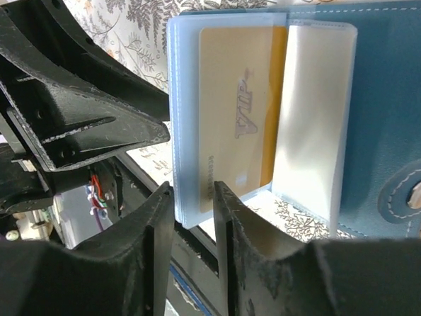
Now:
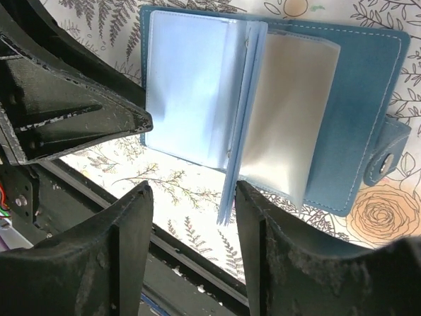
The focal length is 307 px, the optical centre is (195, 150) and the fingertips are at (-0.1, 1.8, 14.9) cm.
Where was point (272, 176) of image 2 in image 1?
[302, 195]
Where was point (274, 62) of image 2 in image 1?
[299, 59]
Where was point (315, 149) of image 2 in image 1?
[350, 165]
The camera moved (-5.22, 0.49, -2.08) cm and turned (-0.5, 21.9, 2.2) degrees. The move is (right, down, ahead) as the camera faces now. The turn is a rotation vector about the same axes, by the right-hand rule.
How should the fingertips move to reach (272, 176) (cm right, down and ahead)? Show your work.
Match in image 1: (302, 195)
Lens distortion: small
With the camera's turn undone = (302, 195) rotated by (0.5, -21.9, -2.2) degrees = (182, 188)
Disparity in x = 182 - 272 = -90 px
Pixels from centre = 182 - 195 = -13 px
Depth = (focal length * move right - pixels from centre * move ahead) / disparity = (307 * (-5.22) - (-13) * (-2.08)) / (-90) = (-1602.54 - 27.04) / (-90) = -1629.58 / (-90) = 18.1 cm
Right of the camera = (x - centre x) * depth / focal length = (272 - 195) * 18.1 / 307 = 4.5 cm
Down from the camera = (y - centre y) * depth / focal length = (176 - 150) * 18.1 / 307 = 1.5 cm
From the fingertips = (right, down, depth) - fingertips = (4.5, 1.5, 18.1) - (-0.1, 1.8, 14.9) = (4.6, -0.3, 3.2) cm
Between the fingers? no
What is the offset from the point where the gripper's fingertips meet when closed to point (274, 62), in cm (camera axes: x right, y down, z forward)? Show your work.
Match in image 1: (299, 59)
Lens distortion: small
With the camera's turn undone = (299, 59) rotated by (0.5, -21.9, -2.2) degrees = (175, 59)
Disparity in x = 175 - 274 = -99 px
Pixels from centre = 175 - 195 = -20 px
Depth = (focal length * move right - pixels from centre * move ahead) / disparity = (307 * (-5.22) - (-20) * (-2.08)) / (-99) = (-1602.54 - 41.6) / (-99) = -1644.14 / (-99) = 16.6 cm
Right of the camera = (x - centre x) * depth / focal length = (274 - 195) * 16.6 / 307 = 4.3 cm
Down from the camera = (y - centre y) * depth / focal length = (62 - 150) * 16.6 / 307 = -4.8 cm
From the fingertips = (right, down, depth) - fingertips = (4.3, -4.8, 16.6) - (-0.1, 1.8, 14.9) = (4.4, -6.6, 1.7) cm
Between the fingers? no
